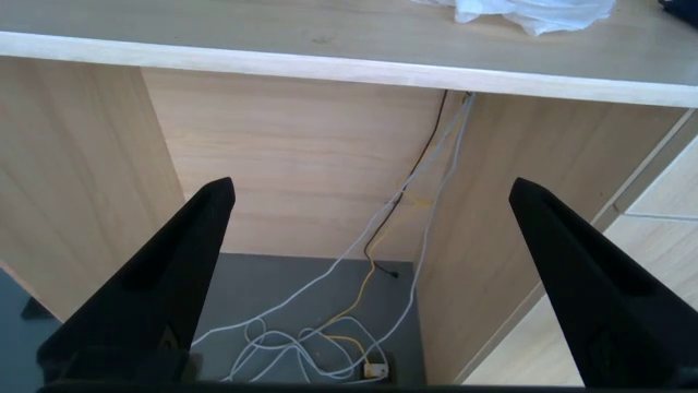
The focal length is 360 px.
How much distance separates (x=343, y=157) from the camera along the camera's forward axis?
3.128ft

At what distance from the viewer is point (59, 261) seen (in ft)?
2.015

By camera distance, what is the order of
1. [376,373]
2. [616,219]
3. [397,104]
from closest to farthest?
[616,219] < [397,104] < [376,373]

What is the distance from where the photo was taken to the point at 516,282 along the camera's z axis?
0.602m

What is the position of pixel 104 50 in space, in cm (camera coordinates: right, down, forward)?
(-17.8, -11.1, 25.9)

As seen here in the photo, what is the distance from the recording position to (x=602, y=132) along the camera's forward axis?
43.0cm

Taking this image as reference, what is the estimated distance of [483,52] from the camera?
0.290 m

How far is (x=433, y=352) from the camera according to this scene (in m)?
1.004

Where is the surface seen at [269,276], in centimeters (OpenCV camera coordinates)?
(-27.6, 23.5, 122.1)

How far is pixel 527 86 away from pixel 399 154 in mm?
676

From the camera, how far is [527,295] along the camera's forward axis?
22.27 inches

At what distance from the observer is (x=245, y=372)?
1.035 metres

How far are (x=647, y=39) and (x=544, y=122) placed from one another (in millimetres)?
204

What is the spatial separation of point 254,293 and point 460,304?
66.3 cm

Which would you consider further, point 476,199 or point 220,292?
point 220,292

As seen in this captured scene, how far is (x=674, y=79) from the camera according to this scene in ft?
0.917

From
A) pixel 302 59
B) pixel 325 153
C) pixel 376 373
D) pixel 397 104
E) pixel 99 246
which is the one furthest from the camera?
pixel 376 373

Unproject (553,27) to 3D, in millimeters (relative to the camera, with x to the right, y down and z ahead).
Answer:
(173, -155, 316)

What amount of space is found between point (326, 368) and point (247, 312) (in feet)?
0.982

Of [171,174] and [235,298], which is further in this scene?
[235,298]

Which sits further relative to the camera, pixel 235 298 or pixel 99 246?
pixel 235 298

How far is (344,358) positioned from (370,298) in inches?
8.02

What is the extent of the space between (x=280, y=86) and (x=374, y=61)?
600mm
